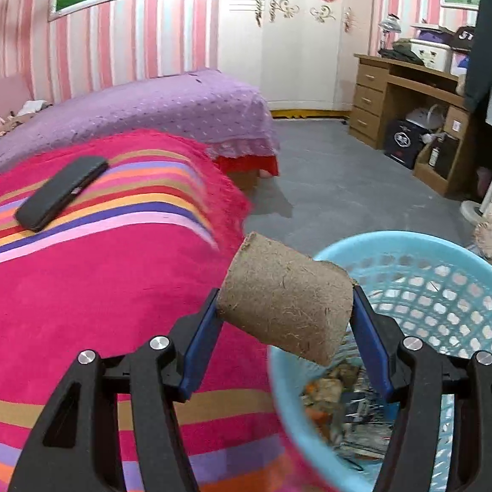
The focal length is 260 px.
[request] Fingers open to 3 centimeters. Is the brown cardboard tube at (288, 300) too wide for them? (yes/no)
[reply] Yes
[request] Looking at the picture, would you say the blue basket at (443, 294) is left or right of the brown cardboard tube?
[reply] Right
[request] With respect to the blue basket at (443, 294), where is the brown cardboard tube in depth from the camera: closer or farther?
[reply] Closer
